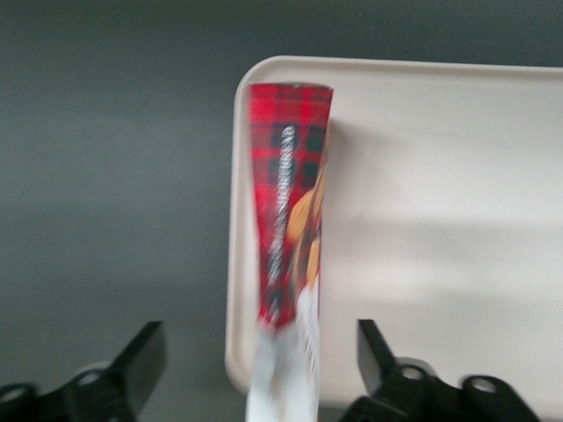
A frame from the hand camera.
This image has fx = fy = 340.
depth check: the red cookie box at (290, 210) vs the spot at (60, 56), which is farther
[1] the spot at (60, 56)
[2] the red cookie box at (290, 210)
1
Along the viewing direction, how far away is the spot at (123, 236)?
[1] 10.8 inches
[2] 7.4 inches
1
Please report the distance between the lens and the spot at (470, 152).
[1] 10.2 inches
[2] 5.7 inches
1
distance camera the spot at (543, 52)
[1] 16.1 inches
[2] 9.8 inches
2
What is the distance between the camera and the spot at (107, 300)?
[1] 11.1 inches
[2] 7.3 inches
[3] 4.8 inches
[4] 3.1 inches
1
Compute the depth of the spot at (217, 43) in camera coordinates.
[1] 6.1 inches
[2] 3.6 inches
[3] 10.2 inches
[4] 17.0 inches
3
